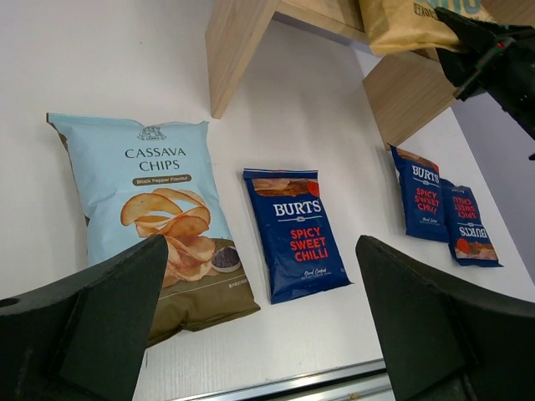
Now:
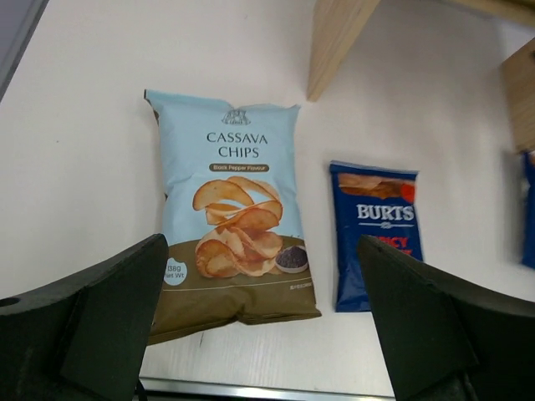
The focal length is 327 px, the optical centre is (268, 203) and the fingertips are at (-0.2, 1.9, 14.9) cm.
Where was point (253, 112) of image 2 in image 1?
[167, 128]
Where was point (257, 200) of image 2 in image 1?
[184, 208]
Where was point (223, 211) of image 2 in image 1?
[153, 223]
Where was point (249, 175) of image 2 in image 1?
[173, 186]
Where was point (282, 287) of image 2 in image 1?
[221, 287]
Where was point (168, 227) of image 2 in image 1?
[96, 248]
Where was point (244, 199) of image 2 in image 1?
[173, 209]
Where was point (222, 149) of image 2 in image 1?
[143, 164]
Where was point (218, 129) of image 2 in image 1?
[136, 145]
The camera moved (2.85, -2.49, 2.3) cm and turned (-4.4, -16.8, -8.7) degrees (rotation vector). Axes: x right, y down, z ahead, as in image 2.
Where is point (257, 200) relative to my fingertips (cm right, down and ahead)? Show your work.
Same point in image 1: (184, 208)
Lens distortion: small
Corrected for the turn = (184, 208) rotated by (4.4, 16.8, 8.7) degrees = (283, 178)
Shift in x = 283 − 257 = 26 px
Pixels from centre = 283 − 268 = 15 px
Depth = (focal length × move right − pixels from centre × move ahead) / shift = (327 × 2.85 − 15 × 2.3) / 26 = (931.95 − 34.5) / 26 = 897.45 / 26 = 34.5 cm
Right of the camera = (x − centre x) × depth / focal length = (257 − 268) × 34.5 / 327 = -1.2 cm
Down from the camera = (y − centre y) × depth / focal length = (200 − 203) × 34.5 / 327 = -0.3 cm
From the fingertips = (right, down, depth) − fingertips = (-1.2, -0.3, 34.5) − (-0.2, 1.9, 14.9) = (-1.0, -2.2, 19.6) cm
Between the fingers? no
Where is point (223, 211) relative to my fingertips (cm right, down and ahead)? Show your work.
Same point in image 1: (153, 223)
Lens distortion: small
Corrected for the turn = (153, 223) rotated by (4.4, 16.8, 8.7) degrees = (253, 188)
Shift in x = 253 − 223 = 30 px
Pixels from centre = 253 − 268 = -15 px
Depth = (focal length × move right − pixels from centre × move ahead) / shift = (327 × 2.85 − (-15) × 2.3) / 30 = (931.95 − (-34.5)) / 30 = 966.45 / 30 = 32.2 cm
Right of the camera = (x − centre x) × depth / focal length = (223 − 268) × 32.2 / 327 = -4.4 cm
Down from the camera = (y − centre y) × depth / focal length = (211 − 203) × 32.2 / 327 = 0.8 cm
From the fingertips = (right, down, depth) − fingertips = (-4.4, 0.8, 32.2) − (-0.2, 1.9, 14.9) = (-4.2, -1.1, 17.3) cm
Between the fingers? no
